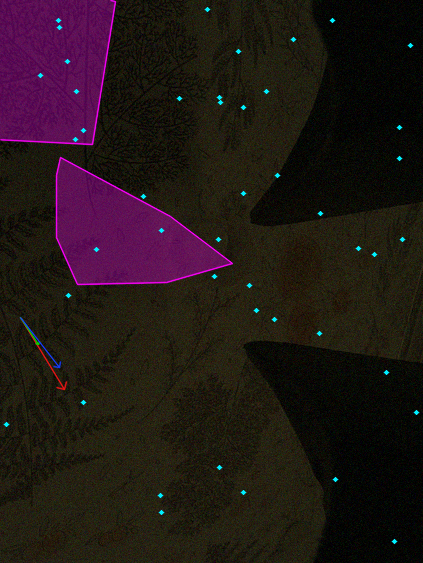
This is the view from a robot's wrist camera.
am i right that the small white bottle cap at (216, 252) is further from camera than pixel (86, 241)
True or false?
True.
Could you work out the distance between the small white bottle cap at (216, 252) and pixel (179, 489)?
14.8 centimetres.
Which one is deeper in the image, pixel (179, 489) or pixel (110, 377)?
Pixel (179, 489).
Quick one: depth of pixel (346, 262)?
23.8 centimetres.
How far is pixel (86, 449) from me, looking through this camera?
16.9 centimetres.
